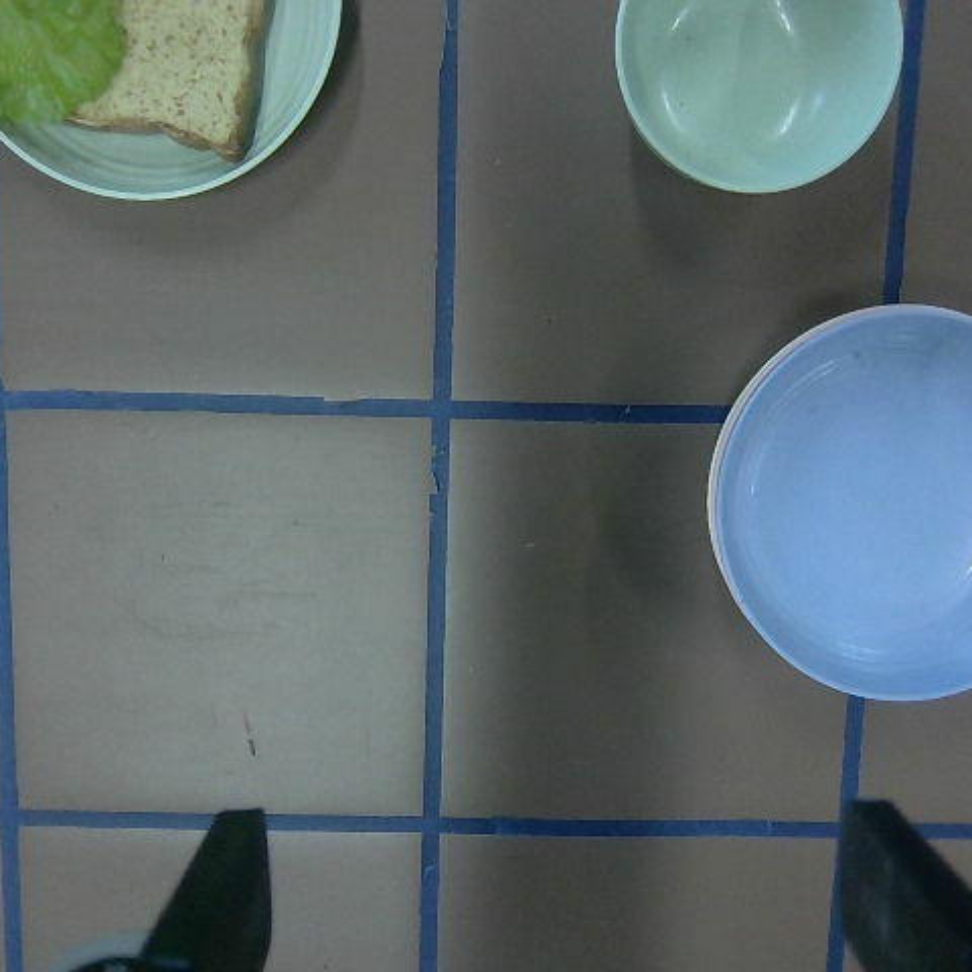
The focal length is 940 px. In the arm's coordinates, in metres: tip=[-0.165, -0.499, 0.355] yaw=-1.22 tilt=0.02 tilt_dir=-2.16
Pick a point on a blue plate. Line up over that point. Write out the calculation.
Blue plate: pixel (904, 474)
Going straight down, the gripper lands at: (491, 515)
Gap right in the image ≈ 0.227 m
Gap up in the image ≈ 0.021 m
Image right, in the arm's axes = (cos(yaw), sin(yaw)) = (cos(-1.22), sin(-1.22)) = (0.344, -0.939)
Image up, in the arm's axes = (-sin(yaw), cos(yaw)) = (0.939, 0.344)
Move = gap right × image right + gap up × image up = 0.227 × (0.344, -0.939) + 0.021 × (0.939, 0.344) = (0.098, -0.206) m
Target = tip + move = (-0.165, -0.499) + (0.098, -0.206) = (-0.067, -0.705) m
Length of the move = √(0.098² + (-0.206)²) = 0.228 m
Lined up before the move (within 0.02 m)? 0.228 ≥ 0.02, so no
